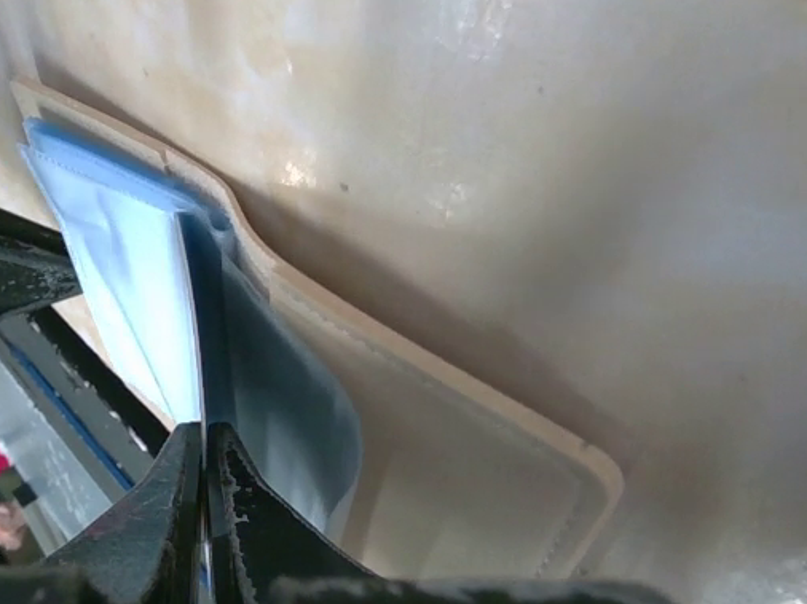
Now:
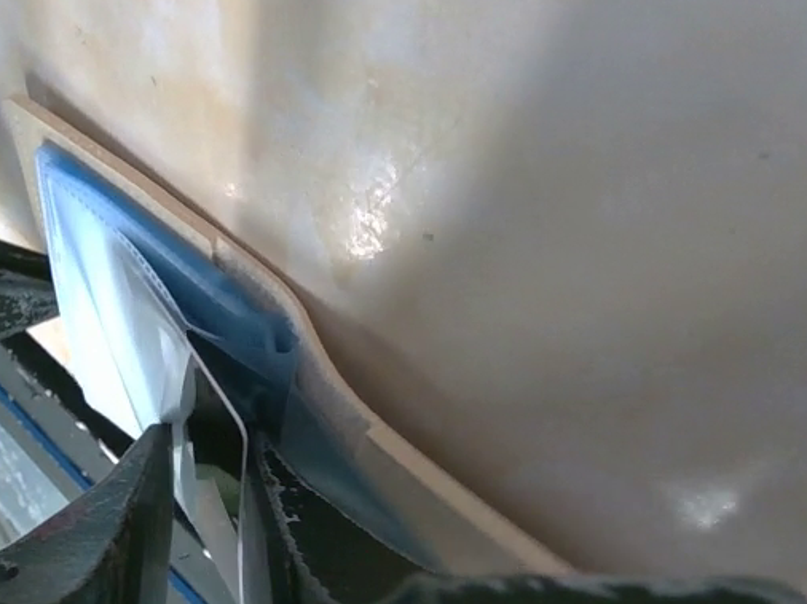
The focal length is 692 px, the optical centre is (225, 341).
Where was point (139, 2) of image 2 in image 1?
[132, 7]
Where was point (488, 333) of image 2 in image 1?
[396, 269]
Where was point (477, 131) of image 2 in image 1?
[364, 91]
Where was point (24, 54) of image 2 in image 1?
[54, 60]
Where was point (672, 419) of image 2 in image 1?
[529, 330]
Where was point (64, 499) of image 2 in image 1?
[105, 496]
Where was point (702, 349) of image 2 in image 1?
[536, 261]
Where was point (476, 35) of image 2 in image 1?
[352, 13]
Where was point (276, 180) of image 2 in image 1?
[237, 151]
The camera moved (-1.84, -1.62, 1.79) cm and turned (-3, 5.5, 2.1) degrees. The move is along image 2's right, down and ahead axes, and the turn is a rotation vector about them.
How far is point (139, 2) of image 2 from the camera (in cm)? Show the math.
Match in image 1: (132, 7)
Lens distortion: small
With the camera's turn undone = (132, 7) rotated by (3, -5.5, -2.1) degrees = (46, -41)
Disparity in x = 46 - 139 = -93 px
Pixels from centre = 46 - 225 = -179 px
Depth = (focal length * move right - pixels from centre * move ahead) / disparity = (692 * (-1.84) - (-179) * 1.79) / (-93) = (-1273.28 - (-320.41)) / (-93) = -952.87 / (-93) = 10.2 cm
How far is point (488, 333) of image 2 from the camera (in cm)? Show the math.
Match in image 1: (396, 269)
Lens distortion: small
With the camera's turn undone = (396, 269) rotated by (3, -5.5, -2.1) degrees = (325, 229)
Disparity in x = 325 - 488 = -163 px
Pixels from centre = 325 - 225 = 100 px
Depth = (focal length * move right - pixels from centre * move ahead) / disparity = (692 * (-1.84) - 100 * 1.79) / (-163) = (-1273.28 - 179) / (-163) = -1452.28 / (-163) = 8.9 cm
